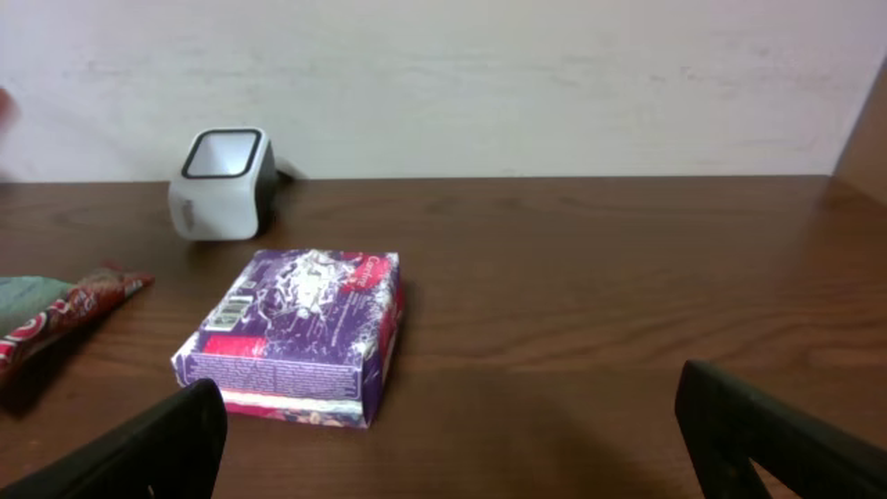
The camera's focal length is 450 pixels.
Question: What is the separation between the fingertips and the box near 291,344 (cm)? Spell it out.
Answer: Nineteen centimetres.

